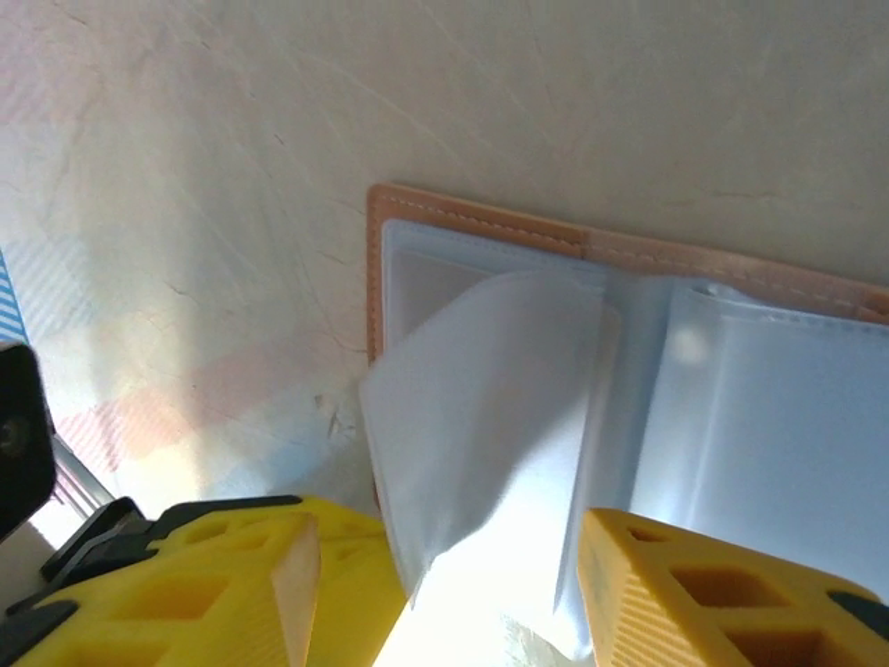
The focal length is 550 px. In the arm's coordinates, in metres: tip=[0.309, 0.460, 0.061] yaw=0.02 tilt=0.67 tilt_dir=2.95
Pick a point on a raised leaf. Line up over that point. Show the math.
Raised leaf: pixel (486, 418)
Spot straight below the gripper: (550, 448)
Gap right in the picture ≈ -0.017 m
Gap up in the picture ≈ 0.002 m
Picture right, in the arm's axes = (cos(yaw), sin(yaw)) = (cos(0.02), sin(0.02)) = (1.000, 0.020)
Picture up, in the arm's axes = (-sin(yaw), cos(yaw)) = (-0.020, 1.000)
Move = gap right × picture right + gap up × picture up = -0.017 × (1.000, 0.020) + 0.002 × (-0.020, 1.000) = (-0.017, 0.002) m
Target = tip + move = (0.309, 0.460) + (-0.017, 0.002) = (0.292, 0.462) m
Distance to move = √((-0.017)² + 0.002²) = 0.017 m
Lined up already (within 0.02 m)? 0.017 < 0.02, so yes
